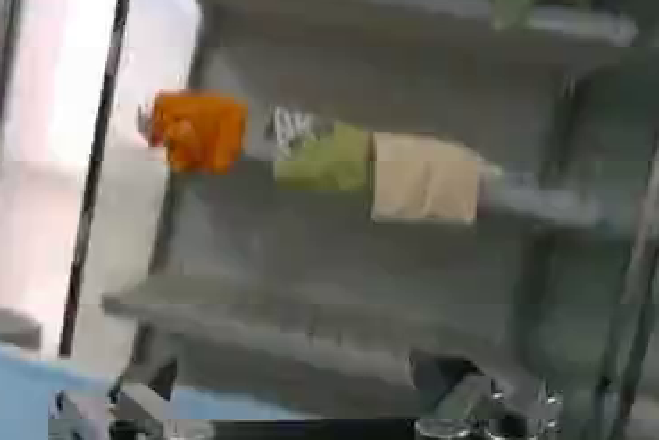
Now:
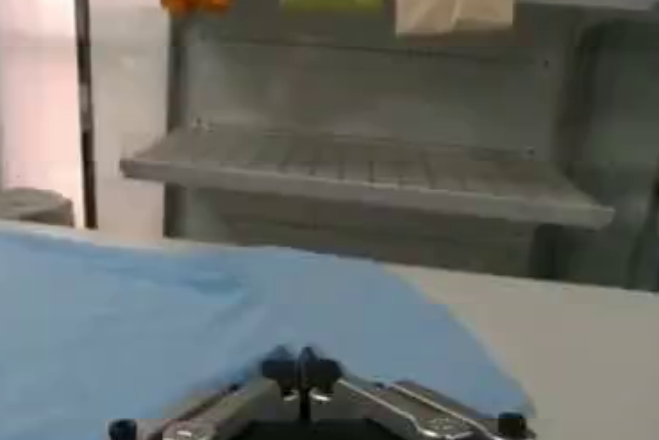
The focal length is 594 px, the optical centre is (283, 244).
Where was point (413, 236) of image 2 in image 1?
[372, 405]
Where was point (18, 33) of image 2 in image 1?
[24, 162]
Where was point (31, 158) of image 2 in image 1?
[8, 278]
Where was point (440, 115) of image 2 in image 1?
[406, 292]
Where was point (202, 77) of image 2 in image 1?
[191, 229]
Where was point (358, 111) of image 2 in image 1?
[331, 279]
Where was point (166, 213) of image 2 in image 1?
[134, 352]
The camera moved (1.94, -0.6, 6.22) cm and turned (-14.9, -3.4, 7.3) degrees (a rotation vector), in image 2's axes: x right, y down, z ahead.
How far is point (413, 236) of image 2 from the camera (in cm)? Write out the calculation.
In image 1: (372, 405)
Lens distortion: small
Without the rotation = (372, 405) rotated by (14.9, 3.4, -7.3) degrees = (415, 234)
Parallax in x = 415 − 413 = 2 px, too small to triangulate
Estimated depth ≈ 143.5 cm
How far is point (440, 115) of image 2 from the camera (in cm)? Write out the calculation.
In image 1: (406, 292)
Lens distortion: small
Without the rotation = (406, 292) rotated by (14.9, 3.4, -7.3) degrees = (441, 117)
Parallax in y = 117 − 115 = 2 px, too small to triangulate
Estimated depth ≈ 136.7 cm
